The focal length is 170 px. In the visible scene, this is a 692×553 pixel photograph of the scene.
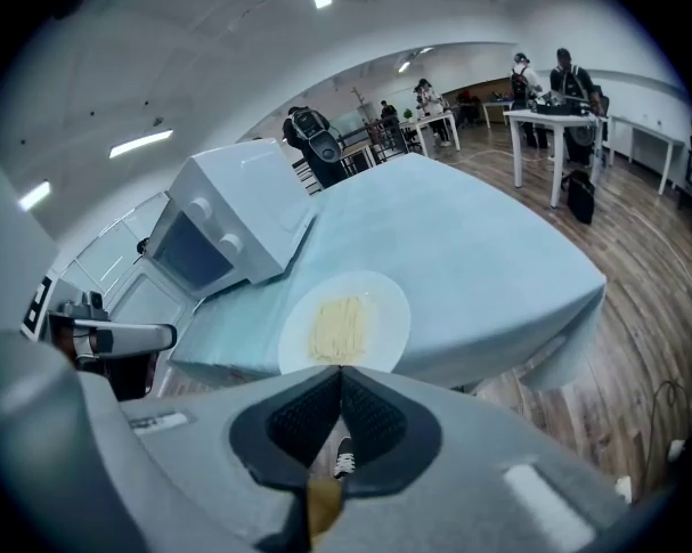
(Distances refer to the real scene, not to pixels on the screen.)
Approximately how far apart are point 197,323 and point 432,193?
0.662 meters

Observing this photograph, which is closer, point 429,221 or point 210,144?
point 429,221

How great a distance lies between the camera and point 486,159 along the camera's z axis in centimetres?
176.1

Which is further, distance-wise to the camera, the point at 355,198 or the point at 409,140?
the point at 409,140

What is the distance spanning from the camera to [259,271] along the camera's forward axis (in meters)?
0.300

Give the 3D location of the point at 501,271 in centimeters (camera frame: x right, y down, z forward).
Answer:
(14.9, -0.5, 13.4)

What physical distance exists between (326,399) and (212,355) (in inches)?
11.78

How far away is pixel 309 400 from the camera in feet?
0.232

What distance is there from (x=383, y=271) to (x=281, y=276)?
21.1 centimetres

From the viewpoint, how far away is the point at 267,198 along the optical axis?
0.988 feet

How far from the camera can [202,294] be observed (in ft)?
1.448

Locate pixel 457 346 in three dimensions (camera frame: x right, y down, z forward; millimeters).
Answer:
(88, 54, 116)

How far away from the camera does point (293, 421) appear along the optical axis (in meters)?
0.059

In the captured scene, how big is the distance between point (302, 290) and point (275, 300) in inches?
2.28

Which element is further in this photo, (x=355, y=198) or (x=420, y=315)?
(x=355, y=198)

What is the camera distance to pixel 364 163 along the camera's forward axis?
121.64 inches

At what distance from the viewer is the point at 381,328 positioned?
15.2 centimetres

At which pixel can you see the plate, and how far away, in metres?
(389,310), 0.161 metres
